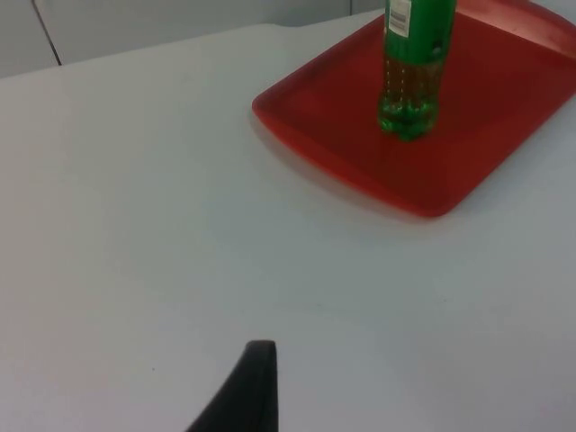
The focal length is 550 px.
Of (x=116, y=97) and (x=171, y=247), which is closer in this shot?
(x=171, y=247)

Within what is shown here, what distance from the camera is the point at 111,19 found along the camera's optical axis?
0.686 metres

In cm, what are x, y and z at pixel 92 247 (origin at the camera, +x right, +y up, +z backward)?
(-18.3, -2.0, -51.1)

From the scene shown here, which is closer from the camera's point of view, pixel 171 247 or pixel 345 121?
pixel 171 247

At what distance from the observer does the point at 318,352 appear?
432 millimetres

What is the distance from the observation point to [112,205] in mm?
545

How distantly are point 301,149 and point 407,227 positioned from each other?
5.12 inches

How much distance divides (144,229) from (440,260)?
27.3 centimetres

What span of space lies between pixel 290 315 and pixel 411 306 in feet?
0.328

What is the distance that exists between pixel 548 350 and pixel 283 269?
219mm

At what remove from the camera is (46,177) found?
57.5cm

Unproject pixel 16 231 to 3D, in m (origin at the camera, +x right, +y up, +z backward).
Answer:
(-0.261, -0.006, -0.528)

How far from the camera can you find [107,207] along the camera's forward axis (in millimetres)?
543

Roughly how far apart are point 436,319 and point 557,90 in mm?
339

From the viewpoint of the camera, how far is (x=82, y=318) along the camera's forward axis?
462 millimetres

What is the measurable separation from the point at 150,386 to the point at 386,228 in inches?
9.64

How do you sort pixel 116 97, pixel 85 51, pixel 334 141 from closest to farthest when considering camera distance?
pixel 334 141 → pixel 116 97 → pixel 85 51

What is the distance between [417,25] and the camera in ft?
1.562

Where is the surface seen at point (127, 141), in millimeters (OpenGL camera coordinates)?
(-180, 92, -607)

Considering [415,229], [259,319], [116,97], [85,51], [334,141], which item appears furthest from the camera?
[85,51]

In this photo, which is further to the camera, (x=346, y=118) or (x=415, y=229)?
(x=346, y=118)

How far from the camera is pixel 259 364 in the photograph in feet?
0.335

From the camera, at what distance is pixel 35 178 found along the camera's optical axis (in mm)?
575
